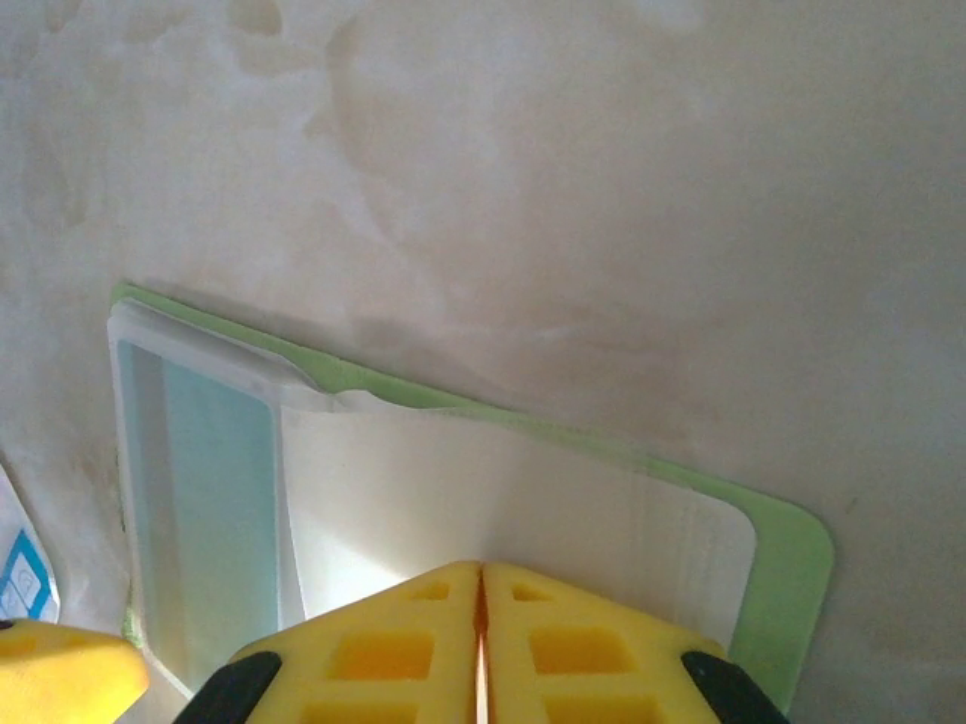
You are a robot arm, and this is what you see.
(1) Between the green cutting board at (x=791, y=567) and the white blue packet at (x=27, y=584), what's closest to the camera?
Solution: green cutting board
